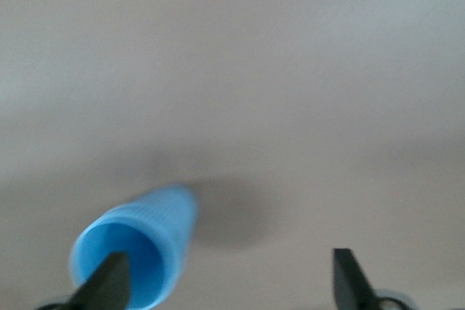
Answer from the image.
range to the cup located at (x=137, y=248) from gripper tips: 7 inches
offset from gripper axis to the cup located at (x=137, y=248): left by 4 inches; down by 3 inches
